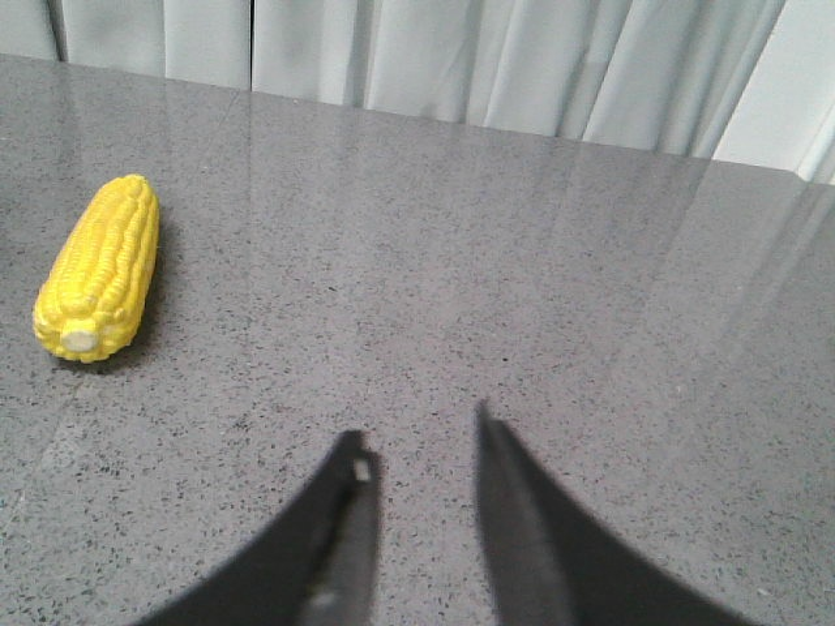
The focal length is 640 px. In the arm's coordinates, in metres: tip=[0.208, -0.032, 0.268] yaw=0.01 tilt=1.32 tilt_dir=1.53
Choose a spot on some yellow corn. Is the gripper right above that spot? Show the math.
Yellow corn: pixel (91, 299)
Where the gripper would land: below the image
Offset right in the image ≈ -0.148 m
Offset up in the image ≈ 0.186 m
Image right, in the arm's axes = (cos(yaw), sin(yaw)) = (cos(0.01), sin(0.01)) = (1.000, 0.010)
Image up, in the arm's axes = (-sin(yaw), cos(yaw)) = (-0.010, 1.000)
Move = offset right × image right + offset up × image up = -0.148 × (1.000, 0.010) + 0.186 × (-0.010, 1.000) = (-0.150, 0.185) m
Goal = tip + move = (0.208, -0.032) + (-0.150, 0.185) = (0.058, 0.153) m
Distance to move = √((-0.150)² + 0.185²) = 0.238 m
Lined up (within 0.02 m)? 0.238 ≥ 0.02, so no
